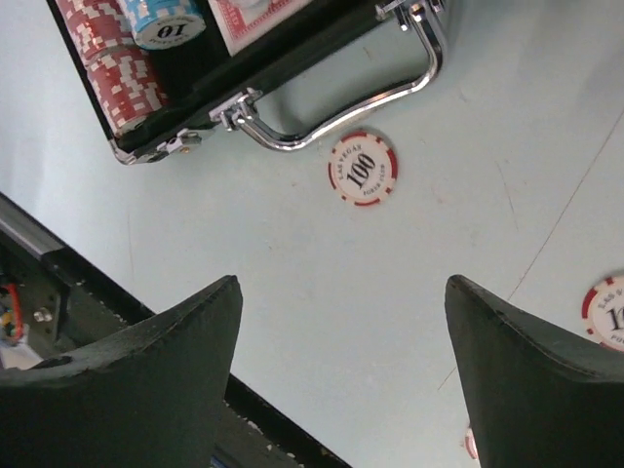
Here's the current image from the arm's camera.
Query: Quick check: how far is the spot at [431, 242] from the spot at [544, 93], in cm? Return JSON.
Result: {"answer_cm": 8.9}
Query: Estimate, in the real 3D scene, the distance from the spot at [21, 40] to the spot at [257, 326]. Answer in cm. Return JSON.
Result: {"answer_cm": 29.2}
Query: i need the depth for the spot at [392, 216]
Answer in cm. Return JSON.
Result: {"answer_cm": 22.8}
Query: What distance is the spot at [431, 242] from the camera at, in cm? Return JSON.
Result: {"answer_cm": 22.1}
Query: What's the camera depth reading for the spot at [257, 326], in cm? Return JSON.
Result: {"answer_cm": 29.6}
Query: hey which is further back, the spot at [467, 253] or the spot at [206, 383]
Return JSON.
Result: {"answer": "spot at [467, 253]"}
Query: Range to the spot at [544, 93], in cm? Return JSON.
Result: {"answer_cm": 17.9}
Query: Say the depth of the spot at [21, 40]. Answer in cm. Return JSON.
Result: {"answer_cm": 34.5}
